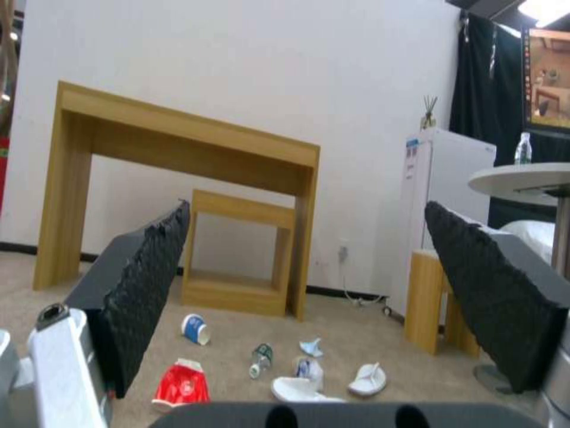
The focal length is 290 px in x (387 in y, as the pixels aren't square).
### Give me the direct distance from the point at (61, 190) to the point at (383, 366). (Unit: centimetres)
177.2 cm

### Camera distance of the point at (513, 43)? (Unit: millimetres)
2852 mm

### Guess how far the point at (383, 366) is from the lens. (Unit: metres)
1.341 m

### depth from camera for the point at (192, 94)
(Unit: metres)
2.201 m

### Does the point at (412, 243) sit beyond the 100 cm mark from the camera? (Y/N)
Y

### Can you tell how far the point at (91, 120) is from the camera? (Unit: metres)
1.689 m

